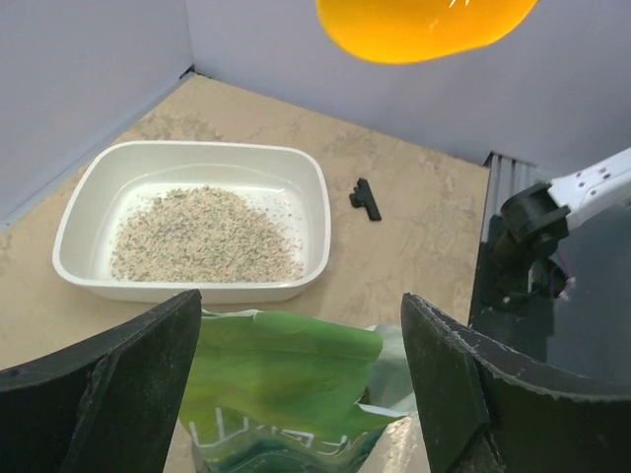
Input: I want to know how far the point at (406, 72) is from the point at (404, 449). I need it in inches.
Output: about 26.1 in
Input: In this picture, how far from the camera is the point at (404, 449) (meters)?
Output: about 0.454 m
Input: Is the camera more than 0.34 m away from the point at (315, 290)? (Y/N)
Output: Y
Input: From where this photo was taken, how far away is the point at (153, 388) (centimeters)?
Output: about 10.5 cm
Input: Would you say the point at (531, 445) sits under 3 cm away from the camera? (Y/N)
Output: N
